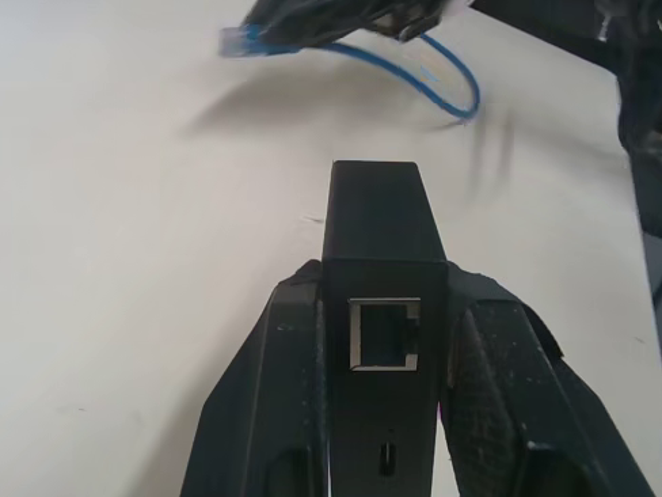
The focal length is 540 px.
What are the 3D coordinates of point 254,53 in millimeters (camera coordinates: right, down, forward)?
(-35, -90, 246)

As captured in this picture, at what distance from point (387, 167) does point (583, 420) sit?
2.81 inches

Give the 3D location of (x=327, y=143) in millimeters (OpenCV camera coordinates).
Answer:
(-2, -57, 288)

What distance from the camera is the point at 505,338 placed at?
69 millimetres

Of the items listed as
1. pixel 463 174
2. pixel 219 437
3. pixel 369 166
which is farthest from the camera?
pixel 463 174

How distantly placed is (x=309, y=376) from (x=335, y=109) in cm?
27.4

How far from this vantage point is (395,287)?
0.08 meters

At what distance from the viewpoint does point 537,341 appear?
6.9 cm

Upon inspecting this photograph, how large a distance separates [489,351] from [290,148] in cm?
21.9

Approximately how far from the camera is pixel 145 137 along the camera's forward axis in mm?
247

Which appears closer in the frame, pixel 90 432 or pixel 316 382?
pixel 316 382

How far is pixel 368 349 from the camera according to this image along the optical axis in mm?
83

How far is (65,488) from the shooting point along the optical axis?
0.14 metres

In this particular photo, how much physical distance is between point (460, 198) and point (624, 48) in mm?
153

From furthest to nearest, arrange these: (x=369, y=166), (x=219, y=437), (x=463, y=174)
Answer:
1. (x=463, y=174)
2. (x=369, y=166)
3. (x=219, y=437)

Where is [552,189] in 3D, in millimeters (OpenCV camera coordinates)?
(137, -36, 328)

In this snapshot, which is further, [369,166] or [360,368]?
[369,166]

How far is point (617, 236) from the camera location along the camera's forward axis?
1.013 feet

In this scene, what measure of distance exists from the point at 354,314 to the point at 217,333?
108mm

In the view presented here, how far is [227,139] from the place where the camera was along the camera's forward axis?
0.26m

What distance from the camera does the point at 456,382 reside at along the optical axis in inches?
2.99

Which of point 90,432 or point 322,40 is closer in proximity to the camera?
point 90,432
